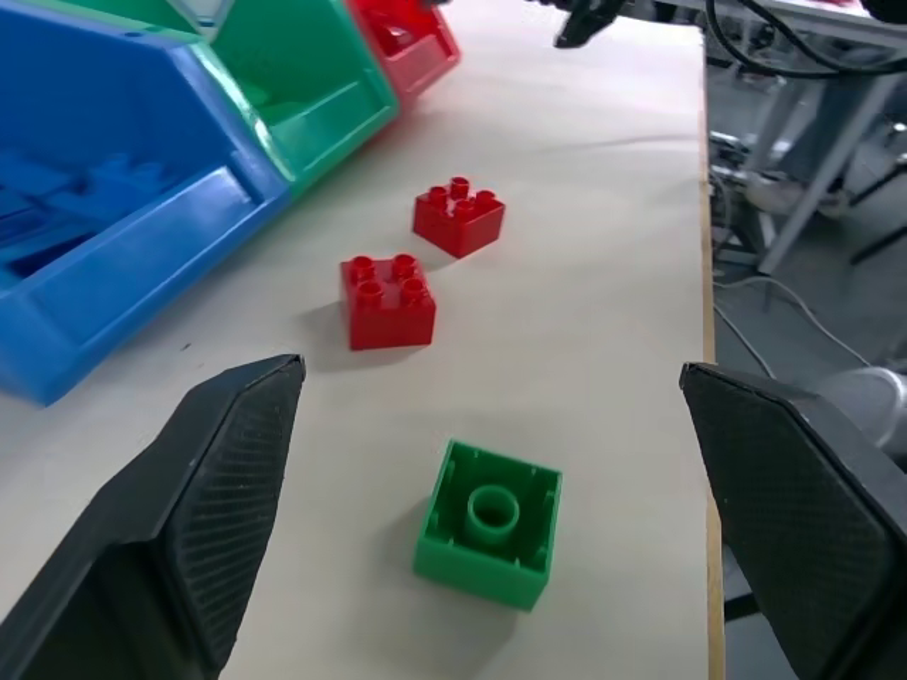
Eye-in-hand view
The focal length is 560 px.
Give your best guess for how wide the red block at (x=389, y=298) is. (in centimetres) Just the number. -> 3.2
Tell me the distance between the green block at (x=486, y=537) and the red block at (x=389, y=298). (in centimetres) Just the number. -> 10.0
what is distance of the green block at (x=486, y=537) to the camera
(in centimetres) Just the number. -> 13.9
